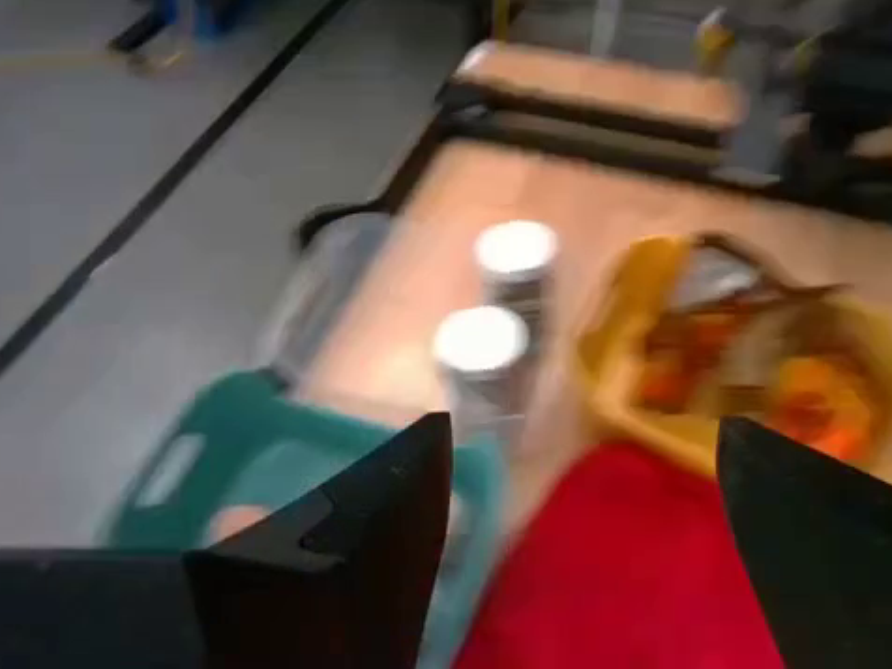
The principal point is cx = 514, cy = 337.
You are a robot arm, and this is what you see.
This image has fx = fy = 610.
With the camera at the origin and axes x right, y down, z forward, what are the coordinates of the lid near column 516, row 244 in centimeters? (0.0, -6.1, 39.5)
